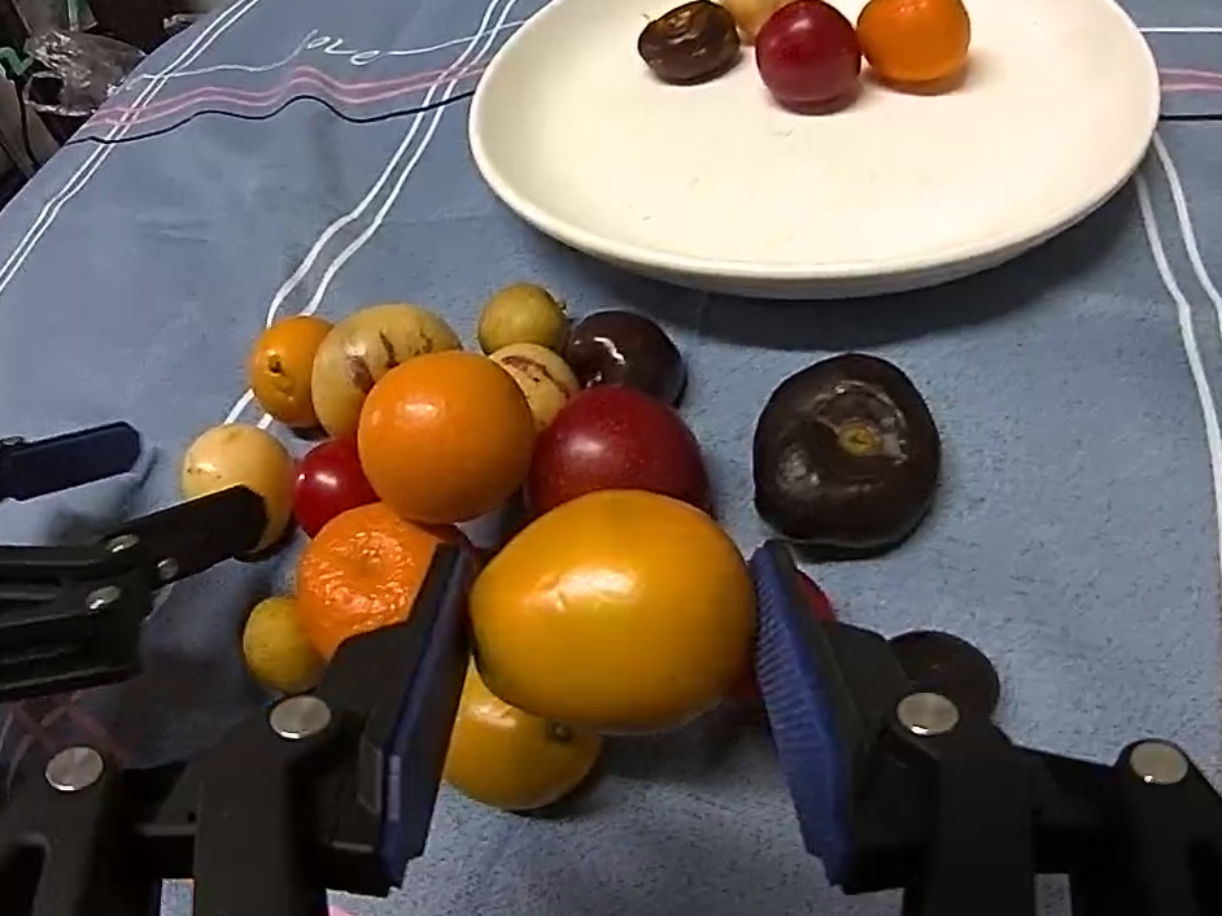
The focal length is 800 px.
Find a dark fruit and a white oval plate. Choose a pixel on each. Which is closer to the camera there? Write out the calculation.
Dark fruit: at (847, 436), depth ≈ 17.5 cm
White oval plate: at (703, 184), depth ≈ 27.0 cm
Compare the depths: 17.5 < 27.0
Closer: dark fruit
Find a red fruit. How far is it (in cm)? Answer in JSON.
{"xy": [804, 44], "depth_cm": 26.3}
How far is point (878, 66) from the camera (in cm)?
27.4
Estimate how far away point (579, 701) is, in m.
0.104
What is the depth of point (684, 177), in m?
0.276
